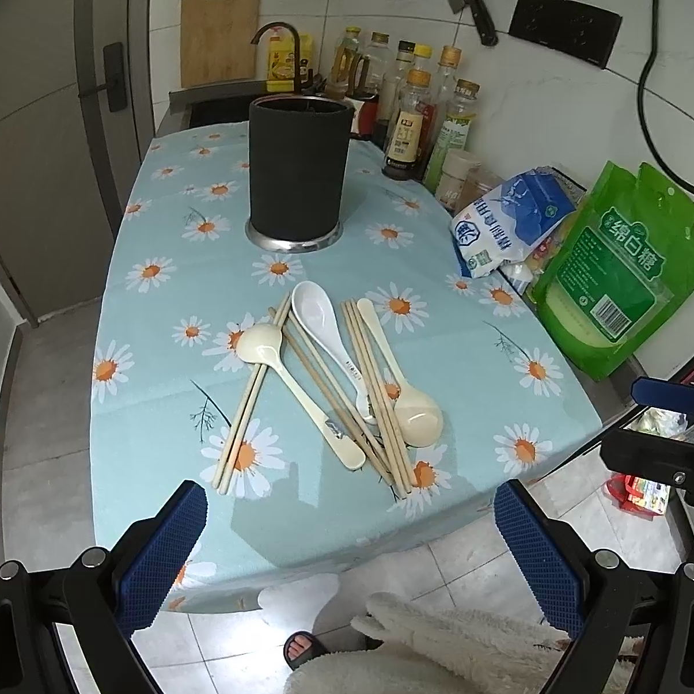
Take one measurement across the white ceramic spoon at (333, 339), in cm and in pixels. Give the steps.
Actual size ≈ 11.1 cm
Edges: (296, 284), (366, 388)
Size in the image = sqrt((366 - 296)^2 + (388 - 284)^2) = 125 px
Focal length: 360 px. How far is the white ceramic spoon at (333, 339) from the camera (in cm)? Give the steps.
Distance from the camera = focal length * actual size / size in the image = 360 * 11.1 / 125 = 32.0 cm
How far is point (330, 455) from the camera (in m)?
0.26
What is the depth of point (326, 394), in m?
0.28
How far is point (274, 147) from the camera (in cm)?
27.8
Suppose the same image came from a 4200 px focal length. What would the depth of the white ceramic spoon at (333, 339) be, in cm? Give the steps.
Distance from the camera = focal length * actual size / size in the image = 4200 * 11.1 / 125 = 373.0 cm
